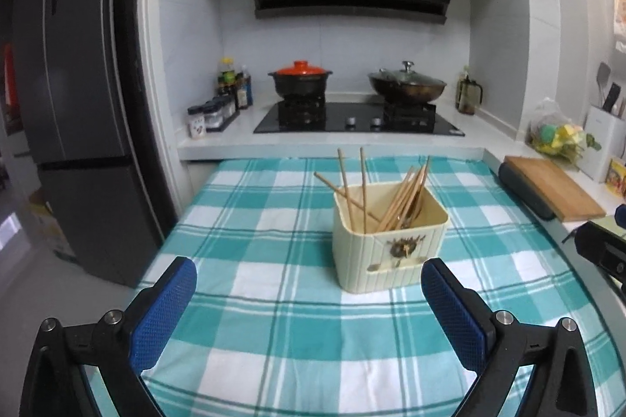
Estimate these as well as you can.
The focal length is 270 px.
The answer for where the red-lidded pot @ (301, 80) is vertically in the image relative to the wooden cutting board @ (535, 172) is up.
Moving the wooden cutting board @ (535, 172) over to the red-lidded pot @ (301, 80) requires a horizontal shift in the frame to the left.
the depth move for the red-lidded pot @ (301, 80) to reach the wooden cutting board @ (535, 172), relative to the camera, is closer
